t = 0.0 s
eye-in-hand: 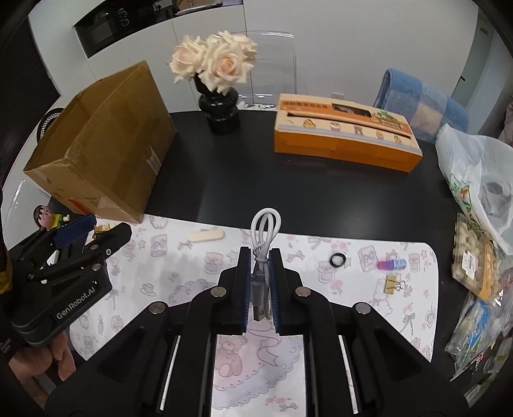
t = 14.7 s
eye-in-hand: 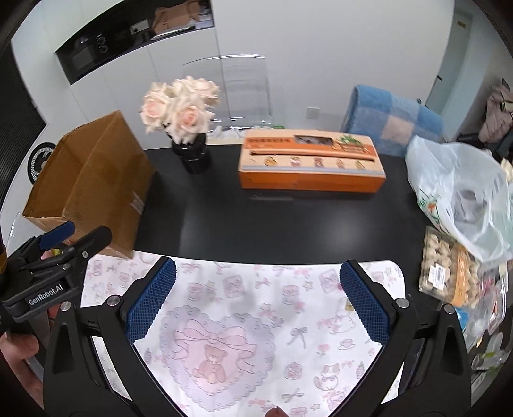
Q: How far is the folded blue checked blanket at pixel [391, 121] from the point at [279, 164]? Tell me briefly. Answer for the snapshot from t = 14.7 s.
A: Straight line: 50.7 cm.
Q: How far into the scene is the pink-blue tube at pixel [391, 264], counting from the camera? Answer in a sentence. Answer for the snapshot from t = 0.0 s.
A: The pink-blue tube at pixel [391, 264] sits about 26.5 cm away.
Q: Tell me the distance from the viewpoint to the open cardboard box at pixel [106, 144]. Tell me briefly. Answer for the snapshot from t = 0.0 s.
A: Close to 23.3 cm.
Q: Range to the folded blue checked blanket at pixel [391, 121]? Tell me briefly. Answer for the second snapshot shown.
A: Somewhere near 54.9 cm.
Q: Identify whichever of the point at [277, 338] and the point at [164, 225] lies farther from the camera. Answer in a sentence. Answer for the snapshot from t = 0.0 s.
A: The point at [164, 225] is further.
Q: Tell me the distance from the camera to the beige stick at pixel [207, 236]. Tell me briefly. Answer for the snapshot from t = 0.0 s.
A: Roughly 32.8 cm from the viewpoint.
